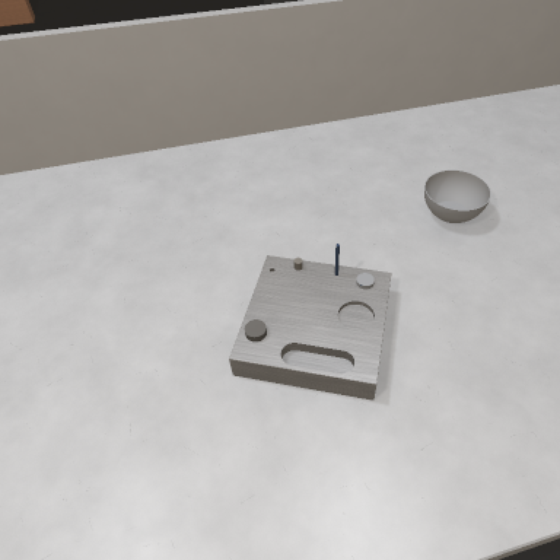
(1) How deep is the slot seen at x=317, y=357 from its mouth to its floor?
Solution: 0.016 m
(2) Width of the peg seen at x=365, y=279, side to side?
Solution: 0.023 m
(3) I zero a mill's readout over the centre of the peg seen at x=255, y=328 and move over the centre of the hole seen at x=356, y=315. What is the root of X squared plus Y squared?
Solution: 0.122 m
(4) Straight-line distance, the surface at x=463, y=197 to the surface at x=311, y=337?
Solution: 0.375 m
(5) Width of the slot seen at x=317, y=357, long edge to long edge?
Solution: 0.030 m
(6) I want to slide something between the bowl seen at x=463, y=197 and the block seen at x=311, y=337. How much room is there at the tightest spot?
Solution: 0.147 m
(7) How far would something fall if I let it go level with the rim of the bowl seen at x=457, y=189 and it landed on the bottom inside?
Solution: 0.043 m
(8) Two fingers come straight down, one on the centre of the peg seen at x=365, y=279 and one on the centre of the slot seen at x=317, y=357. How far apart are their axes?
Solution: 0.129 m
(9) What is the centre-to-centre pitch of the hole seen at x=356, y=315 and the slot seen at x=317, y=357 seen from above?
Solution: 0.077 m
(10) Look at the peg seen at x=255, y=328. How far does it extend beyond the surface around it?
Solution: 0.010 m
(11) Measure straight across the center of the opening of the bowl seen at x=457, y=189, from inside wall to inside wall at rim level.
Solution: 0.095 m
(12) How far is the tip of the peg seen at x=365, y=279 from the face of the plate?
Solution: 0.006 m
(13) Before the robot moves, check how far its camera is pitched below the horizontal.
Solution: 48°
